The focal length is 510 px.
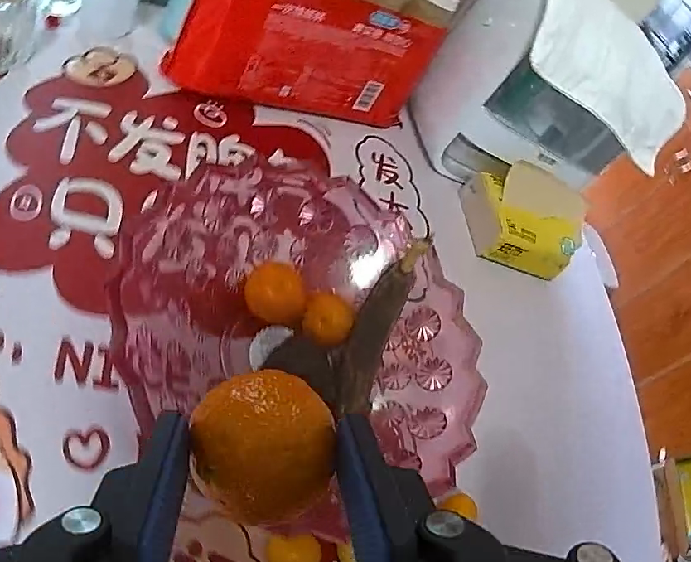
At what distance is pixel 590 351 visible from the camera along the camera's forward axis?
2.042ft

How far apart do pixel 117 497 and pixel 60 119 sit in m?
0.414

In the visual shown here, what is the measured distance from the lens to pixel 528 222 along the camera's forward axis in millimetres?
572

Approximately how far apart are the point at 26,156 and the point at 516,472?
0.524 meters

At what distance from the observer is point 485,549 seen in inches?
2.90

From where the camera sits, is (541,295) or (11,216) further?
(541,295)

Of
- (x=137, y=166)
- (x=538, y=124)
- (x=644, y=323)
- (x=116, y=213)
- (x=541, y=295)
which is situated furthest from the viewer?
(x=644, y=323)

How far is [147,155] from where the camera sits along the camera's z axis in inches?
16.39

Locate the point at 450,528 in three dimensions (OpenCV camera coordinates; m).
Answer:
(0.020, 0.042, 0.080)

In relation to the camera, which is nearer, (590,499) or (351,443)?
(351,443)

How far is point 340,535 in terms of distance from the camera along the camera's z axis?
0.262 meters

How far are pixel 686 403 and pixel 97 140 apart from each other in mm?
2004

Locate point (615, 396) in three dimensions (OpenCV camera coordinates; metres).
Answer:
(0.370, 0.148, 0.607)

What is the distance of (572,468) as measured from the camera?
495mm

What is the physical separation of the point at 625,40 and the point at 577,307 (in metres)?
0.354

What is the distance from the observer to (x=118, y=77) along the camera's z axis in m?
0.449

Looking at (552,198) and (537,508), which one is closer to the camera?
(537,508)

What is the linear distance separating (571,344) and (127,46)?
63.2 cm

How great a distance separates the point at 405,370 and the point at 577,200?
0.363 m

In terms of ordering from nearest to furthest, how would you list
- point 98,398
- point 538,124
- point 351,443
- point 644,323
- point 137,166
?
1. point 351,443
2. point 98,398
3. point 137,166
4. point 538,124
5. point 644,323

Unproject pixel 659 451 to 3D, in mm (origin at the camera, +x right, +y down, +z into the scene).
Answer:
(1235, 618, 1611)

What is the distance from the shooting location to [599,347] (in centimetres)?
64.1

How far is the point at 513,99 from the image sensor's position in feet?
1.726
